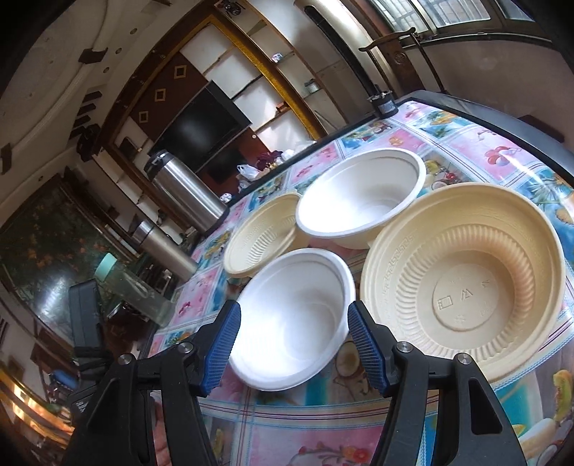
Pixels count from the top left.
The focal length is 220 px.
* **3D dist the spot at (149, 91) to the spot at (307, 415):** 309.0 cm
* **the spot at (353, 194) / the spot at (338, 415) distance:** 24.9 cm
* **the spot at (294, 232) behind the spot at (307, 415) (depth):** 9.7 cm
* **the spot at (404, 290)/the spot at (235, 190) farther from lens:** the spot at (235, 190)
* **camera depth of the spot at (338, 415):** 12.6 cm
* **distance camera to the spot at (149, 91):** 173.1 cm
